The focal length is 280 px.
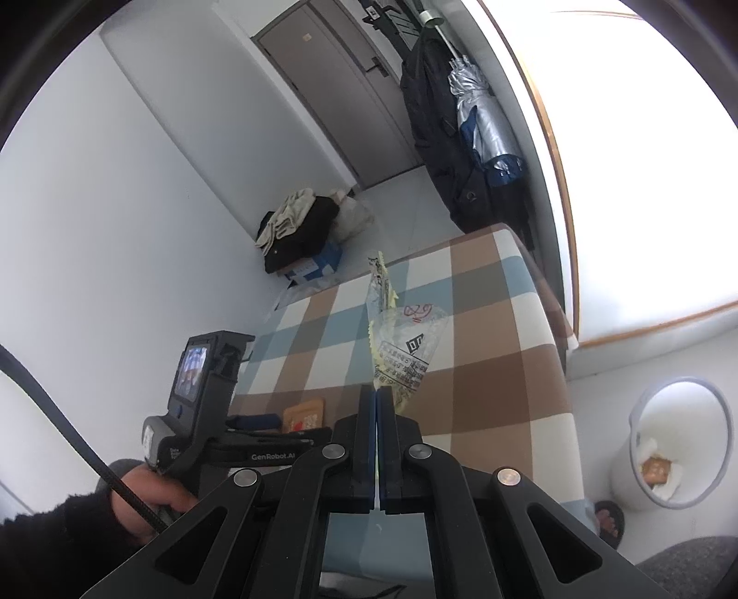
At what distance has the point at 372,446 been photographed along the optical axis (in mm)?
85

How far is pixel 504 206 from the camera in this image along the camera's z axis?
1.492 ft

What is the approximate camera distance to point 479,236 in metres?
0.353

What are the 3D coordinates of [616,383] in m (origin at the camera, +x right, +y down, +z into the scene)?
(0.549, 0.145, 0.464)

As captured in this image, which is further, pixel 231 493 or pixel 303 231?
pixel 303 231

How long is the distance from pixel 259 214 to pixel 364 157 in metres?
1.333

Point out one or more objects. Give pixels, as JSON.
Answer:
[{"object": "white waste bin", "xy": [678, 443]}]

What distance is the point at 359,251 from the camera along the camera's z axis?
1.602 meters

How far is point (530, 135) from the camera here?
0.240 metres

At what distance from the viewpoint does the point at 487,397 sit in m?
0.209

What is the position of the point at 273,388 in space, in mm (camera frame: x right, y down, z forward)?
(-144, 96, 373)

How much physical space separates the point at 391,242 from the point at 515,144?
1.157m

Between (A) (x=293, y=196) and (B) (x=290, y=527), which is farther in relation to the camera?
(A) (x=293, y=196)

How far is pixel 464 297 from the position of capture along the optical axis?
11.68 inches

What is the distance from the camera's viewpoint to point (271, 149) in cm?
167.9

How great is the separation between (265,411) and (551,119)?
0.505 metres

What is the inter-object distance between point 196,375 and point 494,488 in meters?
0.208

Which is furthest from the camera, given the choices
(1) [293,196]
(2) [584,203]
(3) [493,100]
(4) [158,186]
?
(1) [293,196]
